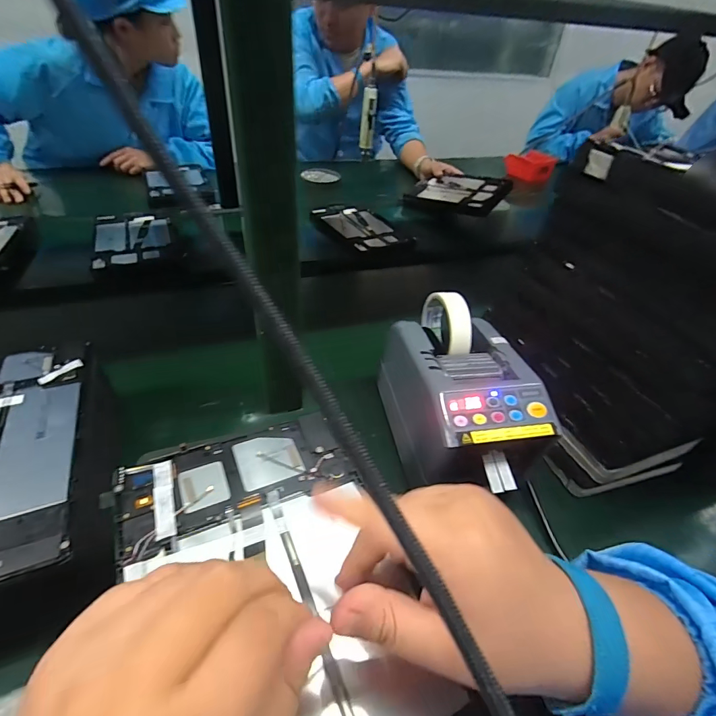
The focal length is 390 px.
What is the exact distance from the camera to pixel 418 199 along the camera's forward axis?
1.05 metres

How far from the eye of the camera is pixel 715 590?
21.8cm

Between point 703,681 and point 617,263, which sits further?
point 617,263

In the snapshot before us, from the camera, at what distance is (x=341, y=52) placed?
1.25 meters

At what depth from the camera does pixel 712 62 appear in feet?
4.41

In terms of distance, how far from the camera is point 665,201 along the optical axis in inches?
13.46

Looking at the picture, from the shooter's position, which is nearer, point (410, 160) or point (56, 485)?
point (56, 485)

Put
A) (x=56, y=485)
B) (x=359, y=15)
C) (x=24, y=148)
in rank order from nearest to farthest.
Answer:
1. (x=56, y=485)
2. (x=24, y=148)
3. (x=359, y=15)

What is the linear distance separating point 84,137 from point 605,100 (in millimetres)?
1808

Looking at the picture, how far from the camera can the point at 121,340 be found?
0.53 meters

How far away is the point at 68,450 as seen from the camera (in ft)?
1.02

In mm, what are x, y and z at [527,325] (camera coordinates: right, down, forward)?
(212, -40, 491)

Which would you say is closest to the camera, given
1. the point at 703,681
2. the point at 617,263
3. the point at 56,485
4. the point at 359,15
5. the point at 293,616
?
the point at 293,616

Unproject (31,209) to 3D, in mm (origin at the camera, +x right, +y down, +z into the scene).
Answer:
(-799, -363, 960)

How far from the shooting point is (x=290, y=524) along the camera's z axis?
0.24 metres

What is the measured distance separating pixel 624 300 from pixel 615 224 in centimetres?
7.5

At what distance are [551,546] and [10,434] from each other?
49.1 cm

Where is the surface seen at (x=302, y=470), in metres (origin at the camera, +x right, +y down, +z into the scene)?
(-0.039, 0.078, 0.273)

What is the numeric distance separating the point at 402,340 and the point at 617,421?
0.23 meters

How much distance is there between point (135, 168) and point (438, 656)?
1.31m

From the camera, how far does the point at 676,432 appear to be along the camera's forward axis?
0.36 meters

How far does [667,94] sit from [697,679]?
76.49 inches

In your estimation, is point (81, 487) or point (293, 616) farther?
point (81, 487)
